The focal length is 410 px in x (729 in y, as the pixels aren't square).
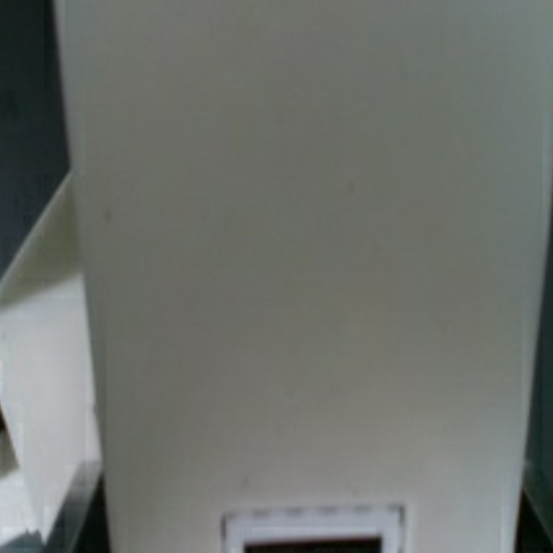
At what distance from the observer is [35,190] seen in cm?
20.3

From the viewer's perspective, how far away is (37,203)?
0.672 ft

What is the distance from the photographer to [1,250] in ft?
0.678

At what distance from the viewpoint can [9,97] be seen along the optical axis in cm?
19.3

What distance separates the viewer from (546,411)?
0.290 meters
